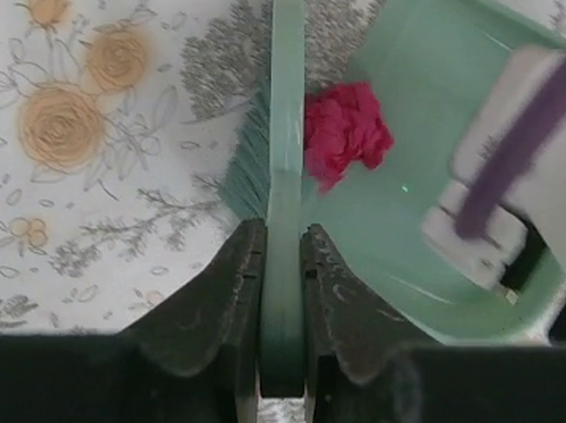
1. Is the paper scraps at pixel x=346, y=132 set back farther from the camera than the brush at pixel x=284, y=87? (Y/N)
Y.
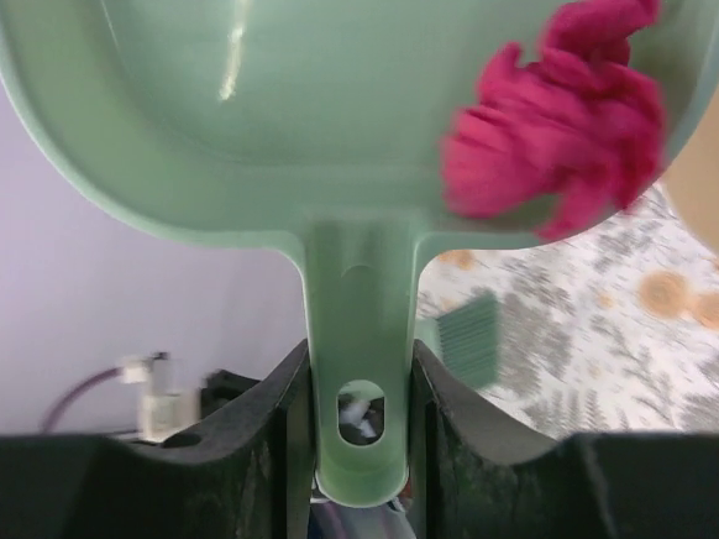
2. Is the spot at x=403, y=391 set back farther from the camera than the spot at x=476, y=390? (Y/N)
N.
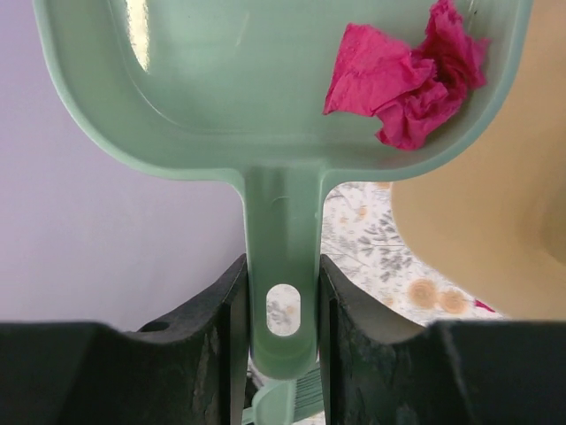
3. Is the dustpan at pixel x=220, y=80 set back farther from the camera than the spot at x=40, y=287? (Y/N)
N.
